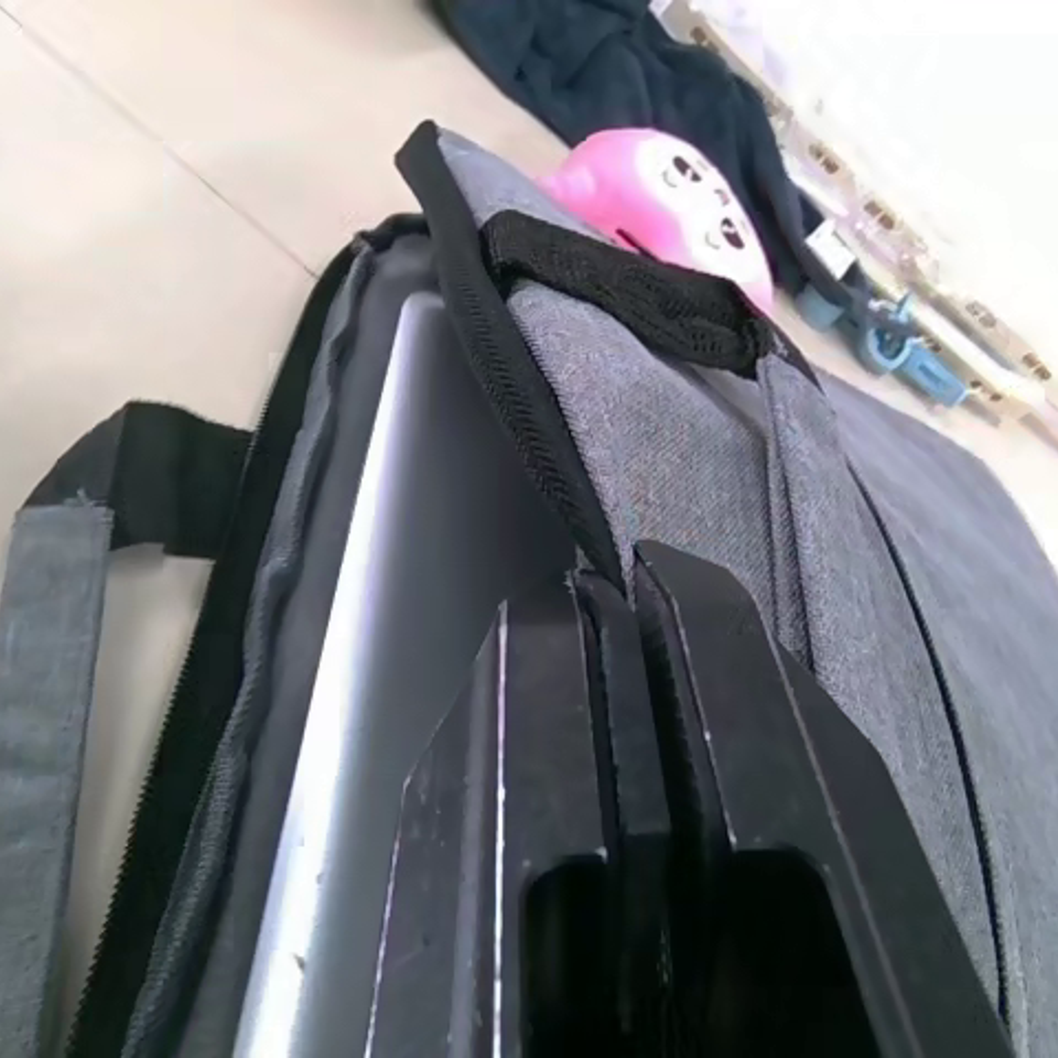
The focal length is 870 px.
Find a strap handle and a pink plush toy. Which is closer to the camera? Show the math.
Strap handle: at (150, 474), depth ~ 17.6 cm
Pink plush toy: at (640, 186), depth ~ 31.1 cm
Comparison: 17.6 < 31.1
Closer to the camera: strap handle
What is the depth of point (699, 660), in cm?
6.9
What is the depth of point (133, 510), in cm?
17.0
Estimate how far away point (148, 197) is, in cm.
25.0
